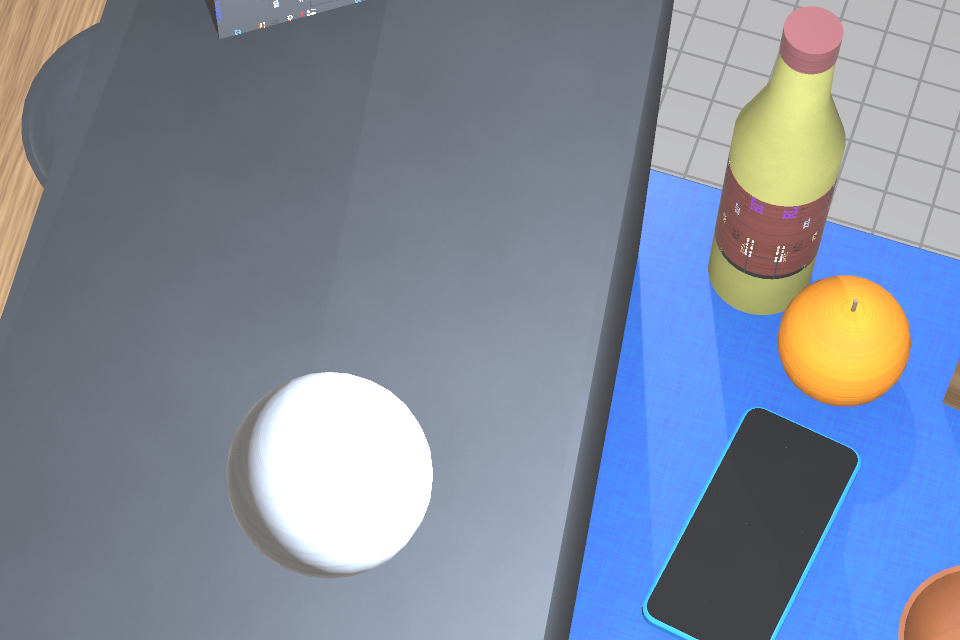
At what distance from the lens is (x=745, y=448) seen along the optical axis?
1.34 m

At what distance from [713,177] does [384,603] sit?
67.10 inches

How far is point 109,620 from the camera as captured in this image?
844 millimetres

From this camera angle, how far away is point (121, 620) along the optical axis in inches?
33.21

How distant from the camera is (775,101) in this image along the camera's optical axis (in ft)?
4.08

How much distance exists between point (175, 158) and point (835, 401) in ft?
1.67

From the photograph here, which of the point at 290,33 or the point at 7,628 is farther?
the point at 290,33

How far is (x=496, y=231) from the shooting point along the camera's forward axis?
92.8 centimetres

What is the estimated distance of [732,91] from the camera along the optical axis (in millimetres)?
2568

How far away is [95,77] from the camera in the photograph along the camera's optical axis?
961 millimetres

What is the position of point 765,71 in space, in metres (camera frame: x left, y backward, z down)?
(-0.306, -2.582, -0.267)

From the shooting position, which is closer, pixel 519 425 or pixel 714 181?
pixel 519 425

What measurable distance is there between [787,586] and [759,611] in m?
0.02

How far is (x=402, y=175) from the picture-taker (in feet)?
3.08

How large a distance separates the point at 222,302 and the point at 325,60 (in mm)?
119

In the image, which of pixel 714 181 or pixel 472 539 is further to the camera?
pixel 714 181

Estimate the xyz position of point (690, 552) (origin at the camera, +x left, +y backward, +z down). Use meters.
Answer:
(-0.114, -1.304, 0.126)
